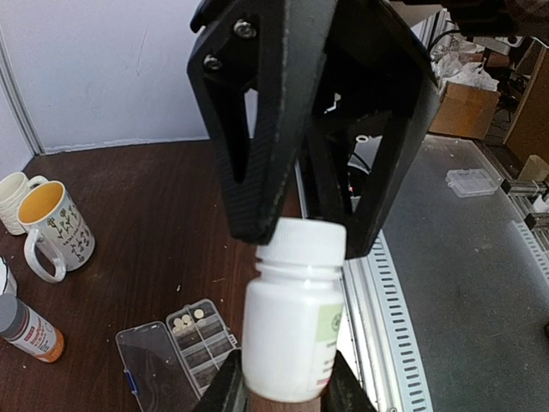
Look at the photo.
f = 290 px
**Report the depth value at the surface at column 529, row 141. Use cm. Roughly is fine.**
174 centimeters.

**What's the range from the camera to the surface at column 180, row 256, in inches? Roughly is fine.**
16 inches.

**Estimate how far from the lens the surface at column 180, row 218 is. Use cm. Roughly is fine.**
46 centimeters.

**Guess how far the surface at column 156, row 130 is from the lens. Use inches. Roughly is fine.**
26 inches.

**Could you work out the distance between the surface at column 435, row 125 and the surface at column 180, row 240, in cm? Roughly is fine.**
67 centimeters.

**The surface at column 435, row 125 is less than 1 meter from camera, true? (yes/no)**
Yes.

